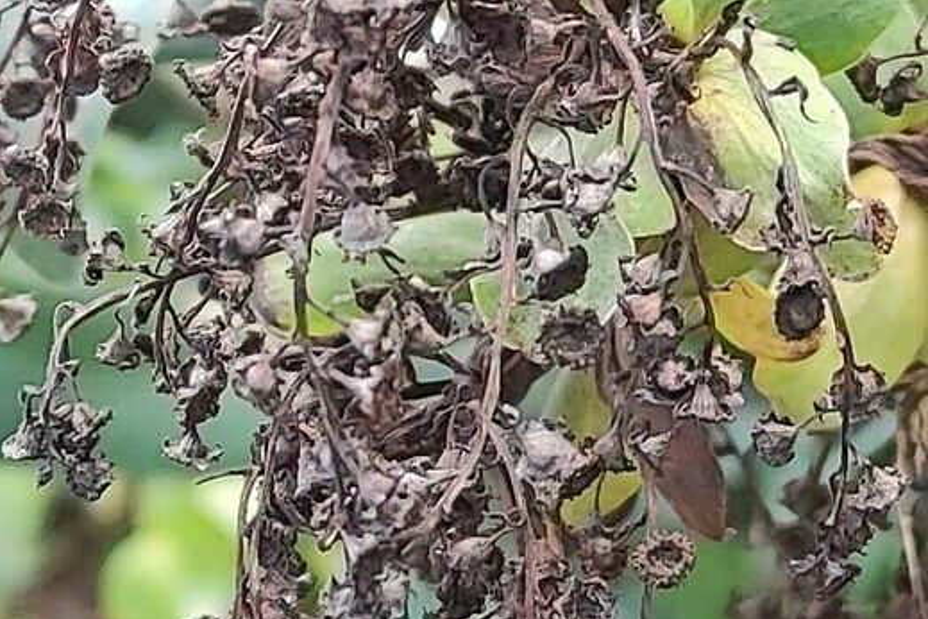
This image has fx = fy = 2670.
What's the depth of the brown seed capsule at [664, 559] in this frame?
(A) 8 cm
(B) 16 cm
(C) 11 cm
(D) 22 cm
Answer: D
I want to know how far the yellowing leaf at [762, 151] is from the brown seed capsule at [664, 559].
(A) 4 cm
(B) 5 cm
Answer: A
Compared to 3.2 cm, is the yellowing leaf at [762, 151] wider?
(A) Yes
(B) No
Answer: B
